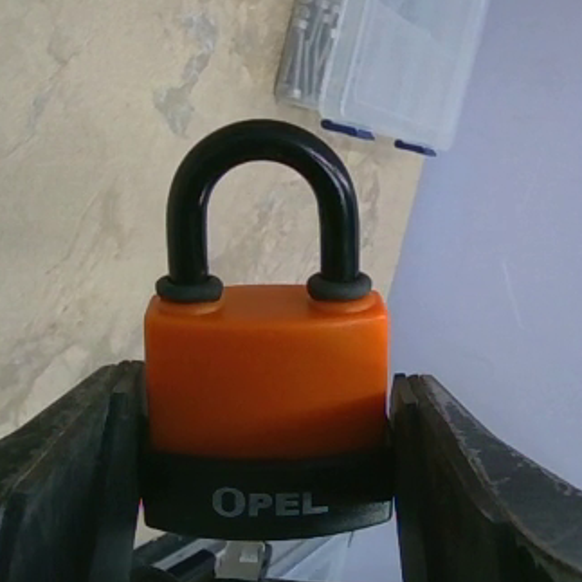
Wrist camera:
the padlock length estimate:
6.8 cm
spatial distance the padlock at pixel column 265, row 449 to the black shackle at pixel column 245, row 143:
5.0 cm
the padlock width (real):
4.0 cm
